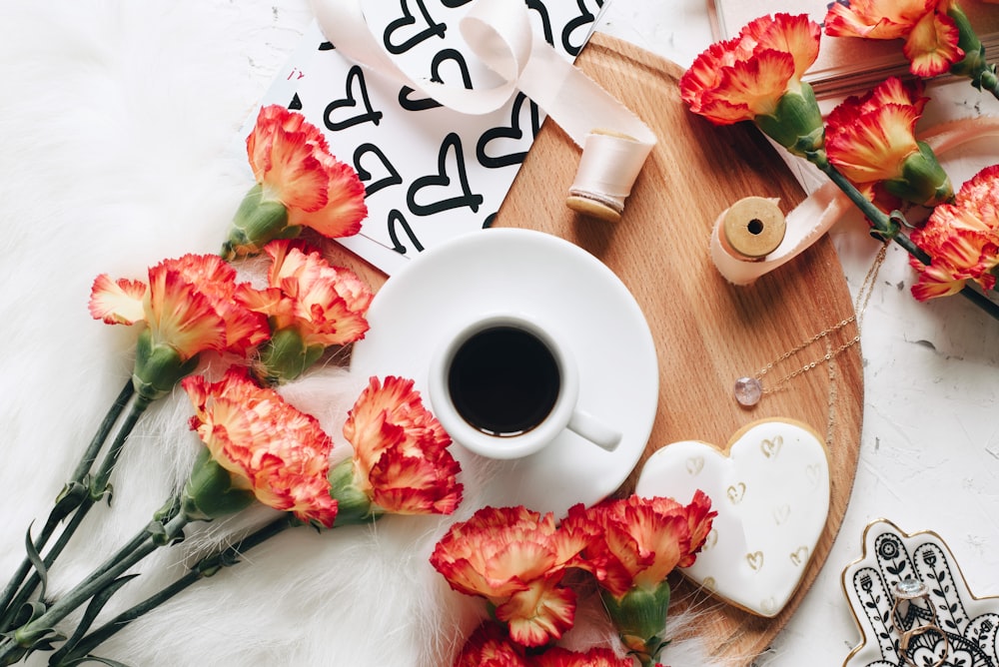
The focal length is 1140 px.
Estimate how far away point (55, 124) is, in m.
0.492
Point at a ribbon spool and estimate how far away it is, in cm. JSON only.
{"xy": [752, 228], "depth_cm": 49.2}
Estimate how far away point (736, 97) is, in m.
0.491
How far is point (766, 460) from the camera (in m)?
0.510
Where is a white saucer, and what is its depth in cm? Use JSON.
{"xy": [545, 297], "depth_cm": 49.3}
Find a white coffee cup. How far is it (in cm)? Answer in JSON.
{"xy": [509, 388], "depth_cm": 48.6}
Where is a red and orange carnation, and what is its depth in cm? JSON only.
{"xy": [180, 317], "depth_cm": 43.4}
